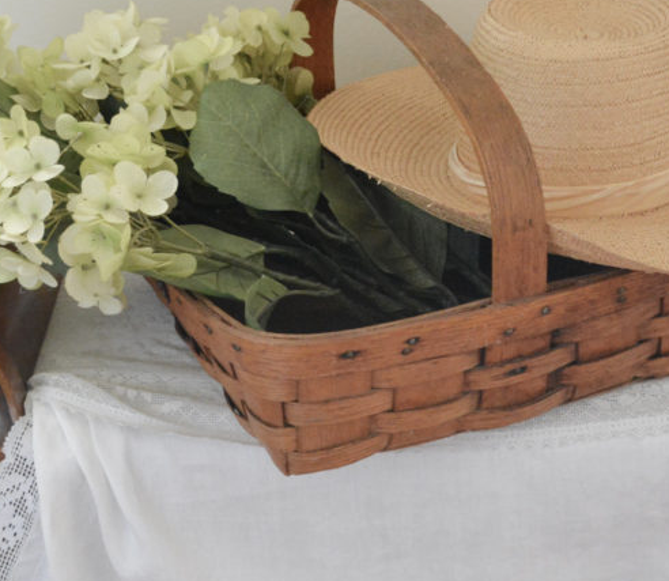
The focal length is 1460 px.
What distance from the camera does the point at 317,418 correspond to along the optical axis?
3.70 ft

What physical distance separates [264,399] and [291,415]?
0.02m

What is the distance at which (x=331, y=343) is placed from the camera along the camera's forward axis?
1.10 meters

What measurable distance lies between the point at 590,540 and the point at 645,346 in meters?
0.17

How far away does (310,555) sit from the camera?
1239 mm

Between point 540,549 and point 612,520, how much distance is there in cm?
7

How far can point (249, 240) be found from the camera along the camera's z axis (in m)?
1.24

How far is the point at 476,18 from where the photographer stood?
1.58m

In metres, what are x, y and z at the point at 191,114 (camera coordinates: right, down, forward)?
(-0.12, -0.14, 1.21)

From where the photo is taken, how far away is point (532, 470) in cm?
120

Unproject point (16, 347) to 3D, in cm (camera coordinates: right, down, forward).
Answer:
(-28, 5, 130)

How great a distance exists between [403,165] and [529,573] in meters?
0.37

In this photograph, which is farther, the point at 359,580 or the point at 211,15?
the point at 211,15

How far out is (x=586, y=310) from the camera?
46.3 inches

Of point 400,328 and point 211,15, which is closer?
point 400,328

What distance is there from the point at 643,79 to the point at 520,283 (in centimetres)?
21

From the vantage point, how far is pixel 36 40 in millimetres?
1595

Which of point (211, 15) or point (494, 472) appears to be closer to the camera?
point (494, 472)

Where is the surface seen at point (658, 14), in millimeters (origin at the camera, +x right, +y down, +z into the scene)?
(277, -236, 1228)

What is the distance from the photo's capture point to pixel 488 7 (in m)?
1.26

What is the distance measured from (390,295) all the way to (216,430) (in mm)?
185
